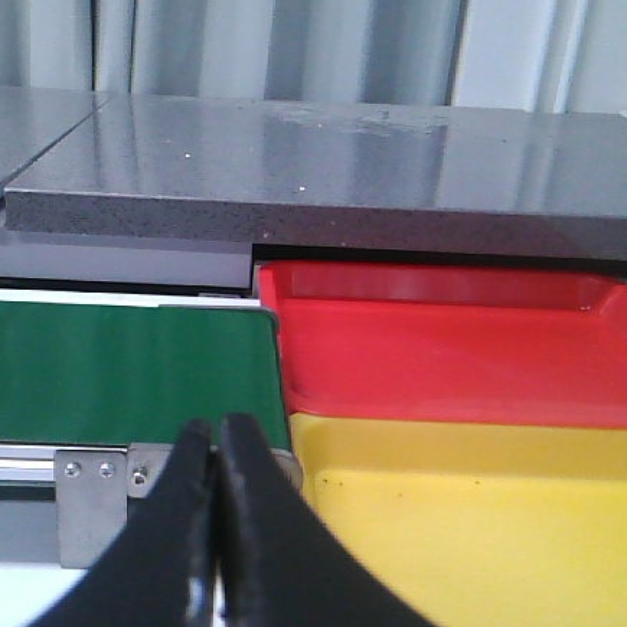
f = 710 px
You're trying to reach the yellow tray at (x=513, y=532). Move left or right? right
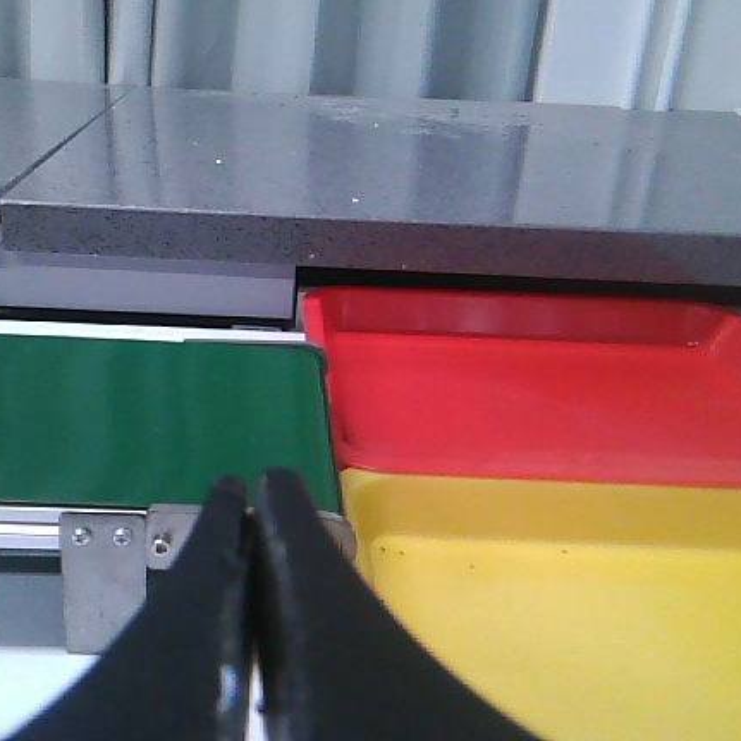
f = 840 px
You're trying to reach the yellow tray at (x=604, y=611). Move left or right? right
